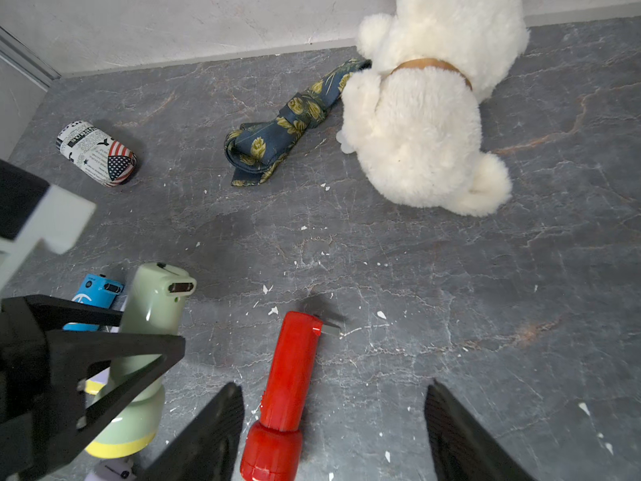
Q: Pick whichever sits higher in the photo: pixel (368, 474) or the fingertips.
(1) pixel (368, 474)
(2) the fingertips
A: 2
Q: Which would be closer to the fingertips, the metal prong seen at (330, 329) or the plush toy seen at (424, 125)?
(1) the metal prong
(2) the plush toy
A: 1
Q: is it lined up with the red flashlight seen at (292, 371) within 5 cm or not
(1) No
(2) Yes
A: 1
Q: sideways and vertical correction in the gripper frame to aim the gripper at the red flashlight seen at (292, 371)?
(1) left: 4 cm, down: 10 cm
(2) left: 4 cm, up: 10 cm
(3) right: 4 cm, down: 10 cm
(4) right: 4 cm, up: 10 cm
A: 1
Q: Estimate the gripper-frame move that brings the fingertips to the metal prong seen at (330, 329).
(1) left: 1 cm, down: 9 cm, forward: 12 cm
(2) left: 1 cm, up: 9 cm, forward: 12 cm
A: 1
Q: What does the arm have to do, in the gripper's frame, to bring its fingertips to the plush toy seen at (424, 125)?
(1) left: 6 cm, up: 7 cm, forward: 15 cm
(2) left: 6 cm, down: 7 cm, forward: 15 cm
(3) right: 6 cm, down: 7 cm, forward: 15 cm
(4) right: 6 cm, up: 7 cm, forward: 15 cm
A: 4
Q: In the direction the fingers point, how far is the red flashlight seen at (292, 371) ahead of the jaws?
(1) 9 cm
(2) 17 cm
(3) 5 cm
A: 1
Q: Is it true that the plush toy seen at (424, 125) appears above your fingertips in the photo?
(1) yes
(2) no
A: 1
